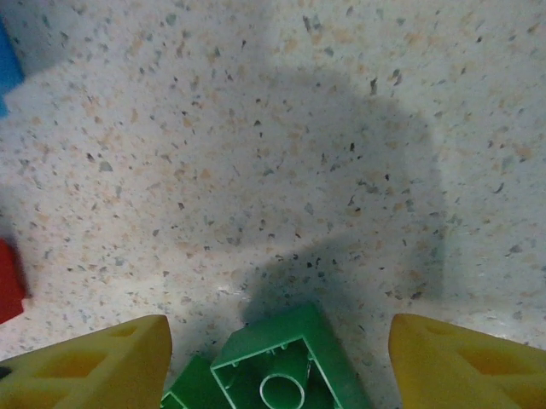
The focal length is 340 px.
Prompt: Camera-to-upturned green brick at 286,362 range?
Options: 4.9 centimetres | 2.5 centimetres | 1.3 centimetres | 9.6 centimetres
Response: 9.6 centimetres

Prompt: how far to strafe and how far to raise or lower to aim at the upturned green brick at 286,362
Response: Right 0.2 centimetres and down 1.0 centimetres

